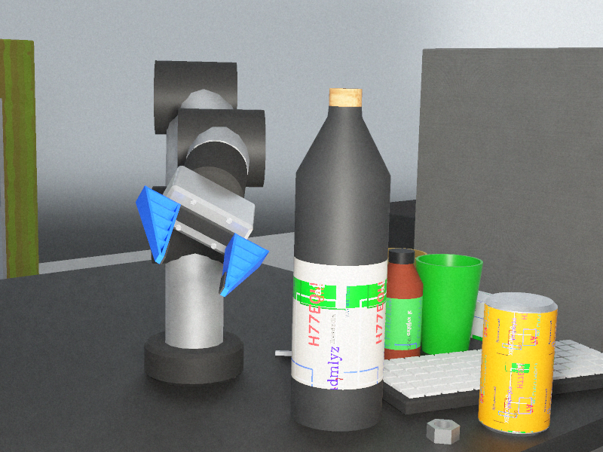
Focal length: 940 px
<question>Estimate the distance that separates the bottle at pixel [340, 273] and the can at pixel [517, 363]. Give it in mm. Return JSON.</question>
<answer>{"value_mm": 179}</answer>
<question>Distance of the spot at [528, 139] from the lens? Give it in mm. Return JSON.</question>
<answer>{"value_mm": 2653}</answer>
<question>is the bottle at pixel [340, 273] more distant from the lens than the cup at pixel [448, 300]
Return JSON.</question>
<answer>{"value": false}</answer>
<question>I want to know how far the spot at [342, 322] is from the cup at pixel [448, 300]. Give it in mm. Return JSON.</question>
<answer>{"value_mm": 271}</answer>
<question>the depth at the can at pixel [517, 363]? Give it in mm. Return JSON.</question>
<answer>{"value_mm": 846}</answer>
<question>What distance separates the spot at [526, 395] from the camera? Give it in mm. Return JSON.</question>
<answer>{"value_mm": 850}</answer>
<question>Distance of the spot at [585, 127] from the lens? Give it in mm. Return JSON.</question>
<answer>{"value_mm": 2515}</answer>
